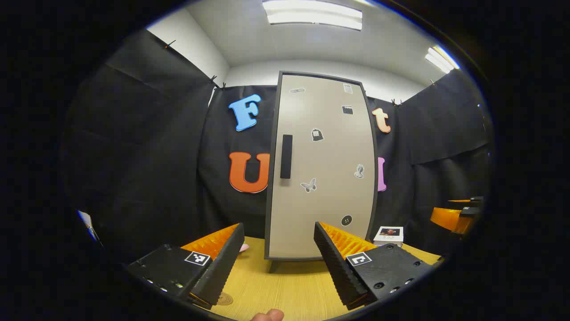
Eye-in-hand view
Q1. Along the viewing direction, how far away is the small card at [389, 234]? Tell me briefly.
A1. From the viewpoint of this photo, the small card at [389, 234] is 425 mm away.

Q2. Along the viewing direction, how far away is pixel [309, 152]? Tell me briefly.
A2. From the viewpoint of this photo, pixel [309, 152] is 444 mm away.

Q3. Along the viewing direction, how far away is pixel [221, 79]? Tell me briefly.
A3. From the viewpoint of this photo, pixel [221, 79] is 1523 mm away.

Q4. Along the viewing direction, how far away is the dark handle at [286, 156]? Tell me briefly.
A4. From the viewpoint of this photo, the dark handle at [286, 156] is 434 mm away.

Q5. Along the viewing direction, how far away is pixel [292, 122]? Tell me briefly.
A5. From the viewpoint of this photo, pixel [292, 122] is 462 mm away.

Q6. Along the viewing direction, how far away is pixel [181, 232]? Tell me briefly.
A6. From the viewpoint of this photo, pixel [181, 232] is 657 mm away.

